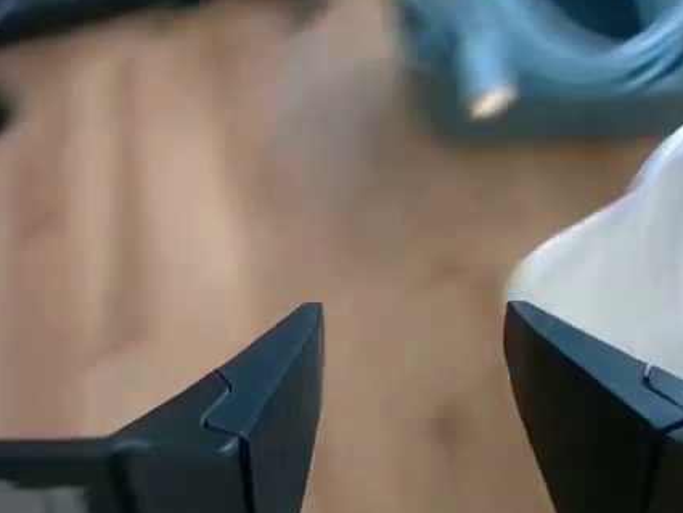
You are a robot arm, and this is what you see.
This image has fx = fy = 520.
farthest of point (x=630, y=486) and point (x=531, y=124): Point (x=531, y=124).
point (x=449, y=227) range from camera: 288mm.
line length point (x=415, y=127) to point (x=531, y=124): 73mm.
viewer distance to point (x=511, y=142): 300mm.
